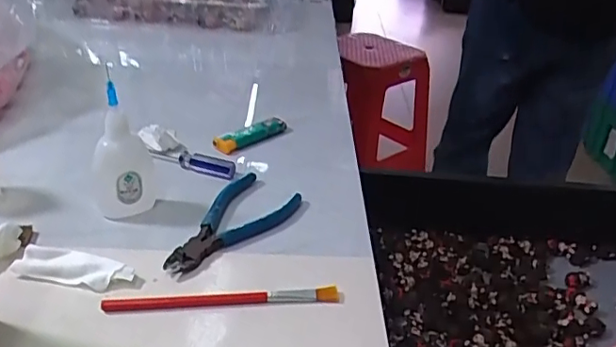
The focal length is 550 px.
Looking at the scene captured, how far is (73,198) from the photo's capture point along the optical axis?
430mm

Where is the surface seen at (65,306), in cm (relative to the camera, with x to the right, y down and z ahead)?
(-14.7, 8.1, 33.1)

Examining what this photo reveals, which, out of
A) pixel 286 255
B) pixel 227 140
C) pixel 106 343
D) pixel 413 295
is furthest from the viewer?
pixel 413 295

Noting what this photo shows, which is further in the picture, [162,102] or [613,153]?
[613,153]

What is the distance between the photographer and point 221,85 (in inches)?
32.67

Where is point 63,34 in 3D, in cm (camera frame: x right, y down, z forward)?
(-37.5, -21.3, 84.0)

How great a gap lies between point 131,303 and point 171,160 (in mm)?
168

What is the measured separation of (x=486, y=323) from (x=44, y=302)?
1.830 ft

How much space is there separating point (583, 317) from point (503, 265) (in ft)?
0.402

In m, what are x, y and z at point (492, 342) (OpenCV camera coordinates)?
(0.229, 0.210, 0.681)

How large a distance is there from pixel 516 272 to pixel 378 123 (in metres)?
1.032

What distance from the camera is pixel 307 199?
1.464 ft

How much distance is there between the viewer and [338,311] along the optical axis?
0.341 metres

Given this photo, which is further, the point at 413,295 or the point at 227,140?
the point at 413,295

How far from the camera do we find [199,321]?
32.6 cm

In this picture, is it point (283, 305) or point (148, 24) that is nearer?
point (283, 305)

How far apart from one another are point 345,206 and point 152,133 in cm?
19.3

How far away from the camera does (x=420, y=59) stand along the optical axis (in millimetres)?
1376

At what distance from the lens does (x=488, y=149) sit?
1.353m

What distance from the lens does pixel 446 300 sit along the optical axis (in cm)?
73.9

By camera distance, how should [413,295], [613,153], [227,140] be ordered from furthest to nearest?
[613,153] → [413,295] → [227,140]

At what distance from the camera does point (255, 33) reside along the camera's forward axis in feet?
2.694
